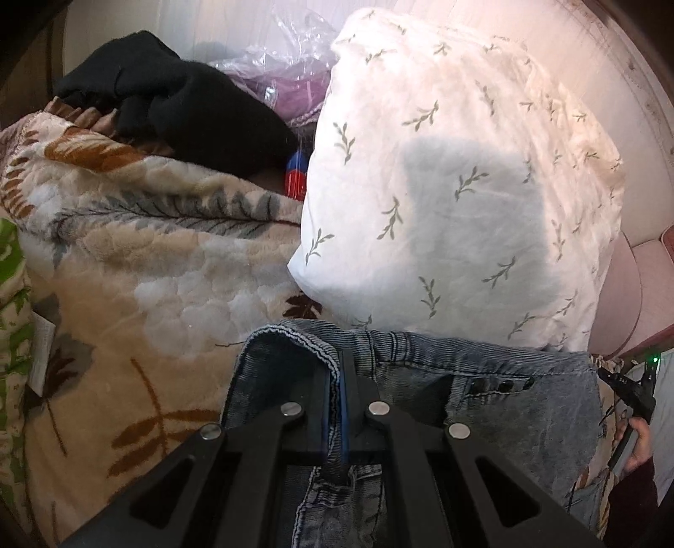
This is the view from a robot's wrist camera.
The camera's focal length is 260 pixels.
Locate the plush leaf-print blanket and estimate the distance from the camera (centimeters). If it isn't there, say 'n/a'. [139, 261], 16.5 cm
